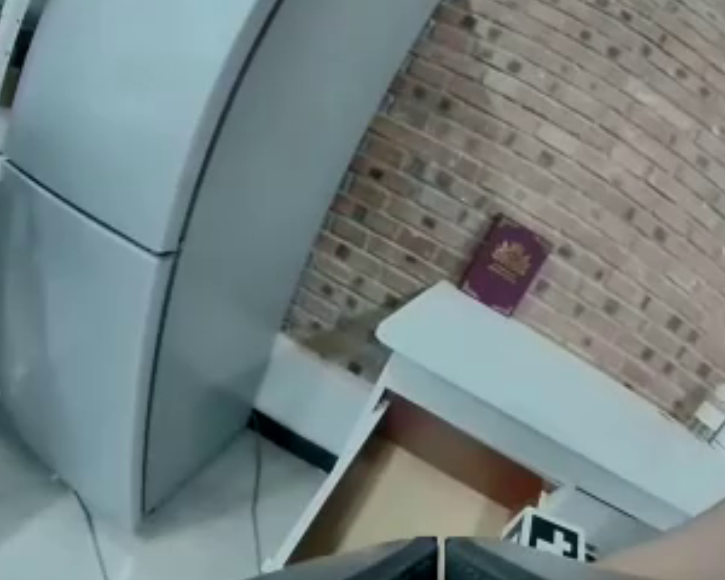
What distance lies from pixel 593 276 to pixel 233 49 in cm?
90.4

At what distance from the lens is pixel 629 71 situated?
755mm

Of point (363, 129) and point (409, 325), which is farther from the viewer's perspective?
point (363, 129)

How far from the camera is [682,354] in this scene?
783 millimetres

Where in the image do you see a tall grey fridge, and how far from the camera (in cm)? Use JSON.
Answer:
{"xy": [184, 134], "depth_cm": 44.7}

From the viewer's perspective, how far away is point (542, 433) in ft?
1.226

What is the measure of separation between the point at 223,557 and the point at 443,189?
1071 mm

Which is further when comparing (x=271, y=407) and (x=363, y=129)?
(x=271, y=407)

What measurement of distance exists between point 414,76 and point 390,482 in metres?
0.963

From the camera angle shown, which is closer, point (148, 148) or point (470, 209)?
point (148, 148)

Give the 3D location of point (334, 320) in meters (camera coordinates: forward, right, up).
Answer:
(1.088, -0.083, -0.088)

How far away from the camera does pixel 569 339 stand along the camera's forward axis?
887 mm

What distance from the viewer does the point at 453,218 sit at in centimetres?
94.8

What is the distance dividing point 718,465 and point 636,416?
1.104 ft

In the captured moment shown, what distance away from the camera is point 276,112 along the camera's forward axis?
579 millimetres

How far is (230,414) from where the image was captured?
1.004 m

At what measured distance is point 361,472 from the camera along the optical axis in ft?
1.704

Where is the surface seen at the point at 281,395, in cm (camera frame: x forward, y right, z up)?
(113.9, -26.5, -32.7)
